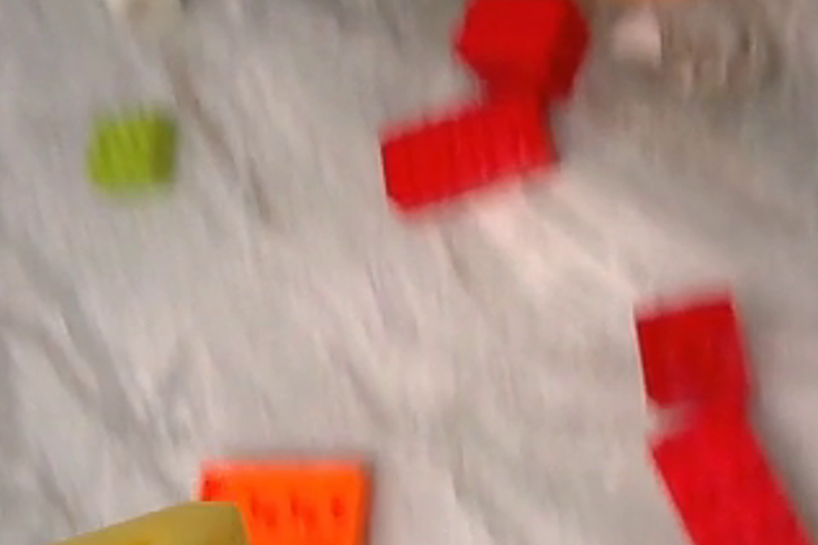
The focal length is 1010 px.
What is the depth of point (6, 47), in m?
0.512
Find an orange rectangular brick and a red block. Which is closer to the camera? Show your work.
Orange rectangular brick: at (304, 510), depth ≈ 34.2 cm
Red block: at (739, 520), depth ≈ 29.0 cm
Depths: 29.0 < 34.2
Closer to the camera: red block
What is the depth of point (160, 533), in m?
0.082
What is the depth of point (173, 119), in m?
0.452
